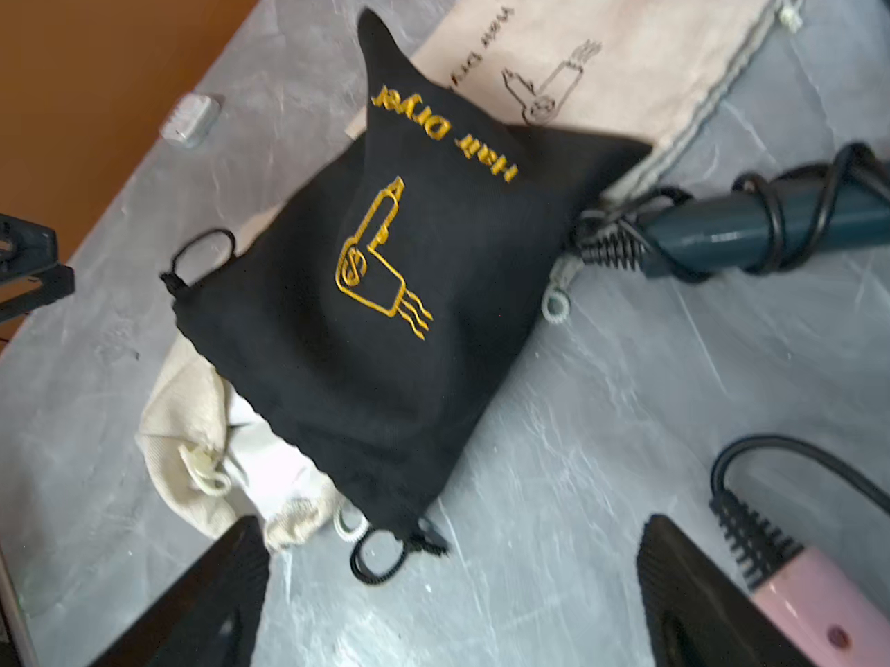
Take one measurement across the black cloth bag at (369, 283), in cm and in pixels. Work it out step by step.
Physical span ≈ 18.5 cm
Opposite edges: (288, 442), (463, 99)
Apparent span = √((463 - 288)² + (442 - 99)²) = 385 px
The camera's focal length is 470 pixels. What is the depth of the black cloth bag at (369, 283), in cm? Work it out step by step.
Depth = focal length × physical span / apparent span = 470 × 18.5 / 385 = 22.6 cm
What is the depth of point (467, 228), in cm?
21.7
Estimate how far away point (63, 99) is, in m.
0.521
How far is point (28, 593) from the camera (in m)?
0.343
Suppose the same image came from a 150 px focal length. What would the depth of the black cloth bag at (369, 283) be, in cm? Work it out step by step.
Depth = focal length × physical span / apparent span = 150 × 18.5 / 385 = 7.2 cm
